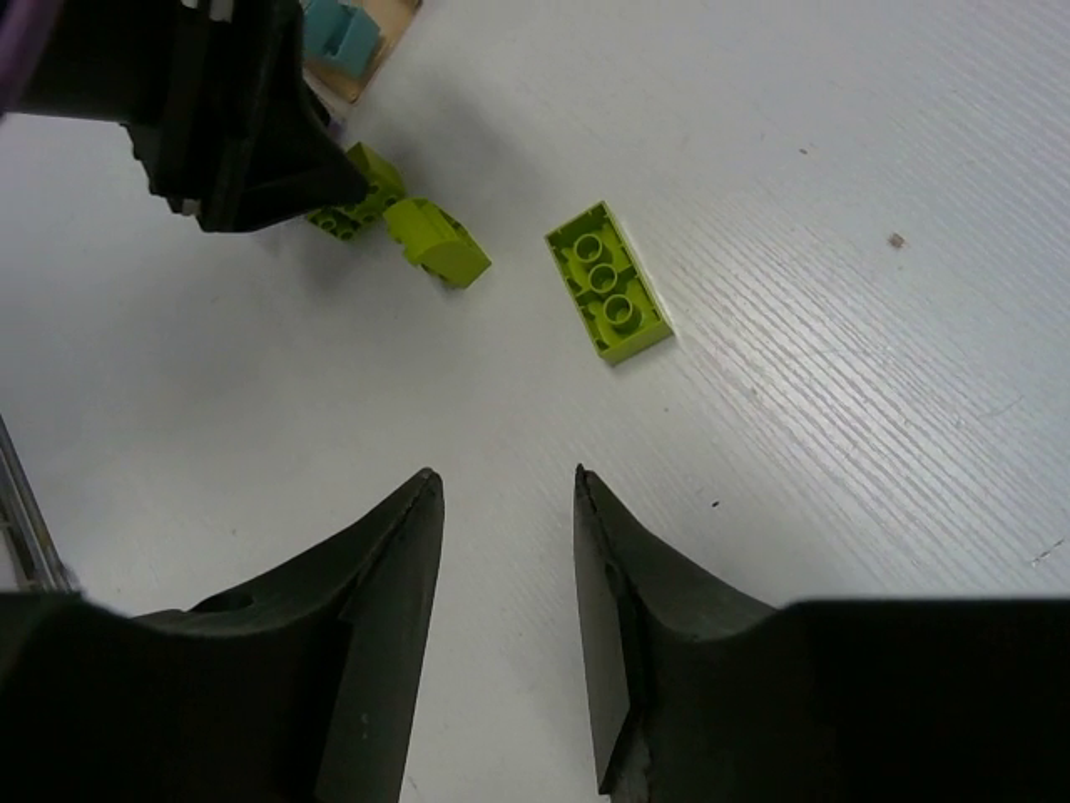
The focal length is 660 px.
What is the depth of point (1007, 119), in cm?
25.1
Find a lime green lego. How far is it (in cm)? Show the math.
Location: (619, 308)
Opposite edges: (574, 220), (639, 352)
Size in pixels = √((639 - 574)² + (352 - 220)²) = 147 px
Actual size ≈ 6.7 cm
Distance = focal length × actual size / size in pixels = 660 × 6.7 / 147 = 30.1 cm
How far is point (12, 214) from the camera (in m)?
0.508
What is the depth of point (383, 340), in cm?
35.3
